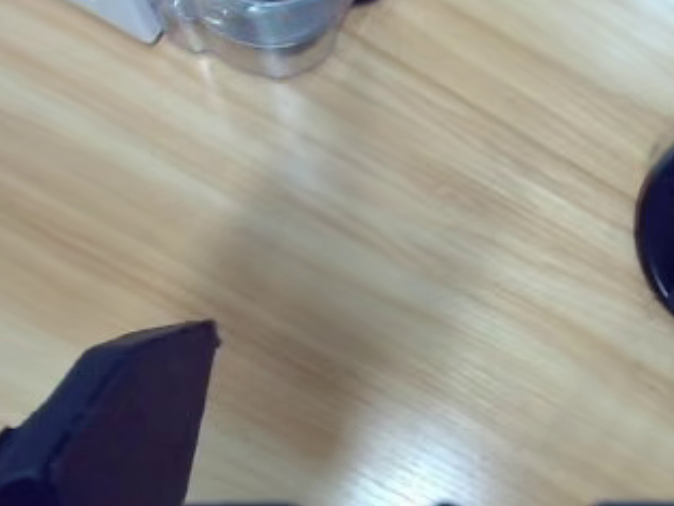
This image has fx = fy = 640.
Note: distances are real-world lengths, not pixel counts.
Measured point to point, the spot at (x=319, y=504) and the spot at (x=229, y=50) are 7.9 inches apart.
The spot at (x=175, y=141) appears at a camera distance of 12.2 inches.
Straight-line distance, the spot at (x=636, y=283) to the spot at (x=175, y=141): 8.8 inches.
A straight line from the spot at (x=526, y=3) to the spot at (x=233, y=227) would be 7.0 inches long.
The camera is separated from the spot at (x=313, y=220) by 11.9 inches.
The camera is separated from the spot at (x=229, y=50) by 11.8 inches.
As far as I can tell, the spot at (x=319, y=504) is 10.9 inches from the camera.
